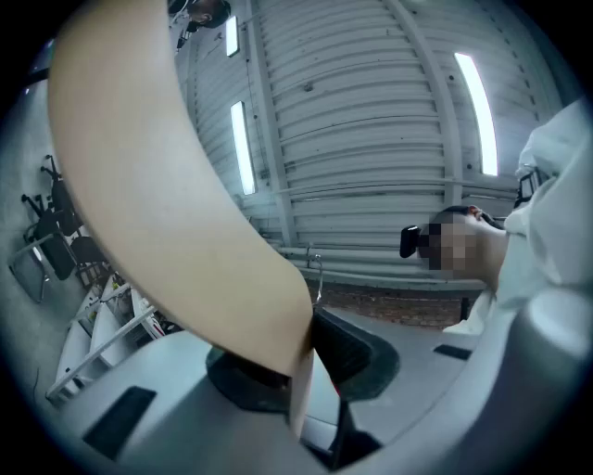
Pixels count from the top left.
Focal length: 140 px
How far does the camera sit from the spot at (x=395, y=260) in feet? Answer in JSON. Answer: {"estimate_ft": 4.2}
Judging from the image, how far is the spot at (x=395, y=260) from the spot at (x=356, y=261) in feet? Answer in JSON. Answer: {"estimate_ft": 1.4}
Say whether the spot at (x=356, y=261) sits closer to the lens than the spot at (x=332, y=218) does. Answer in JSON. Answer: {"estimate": true}
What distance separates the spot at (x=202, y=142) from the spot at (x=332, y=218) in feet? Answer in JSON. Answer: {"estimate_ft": 9.8}
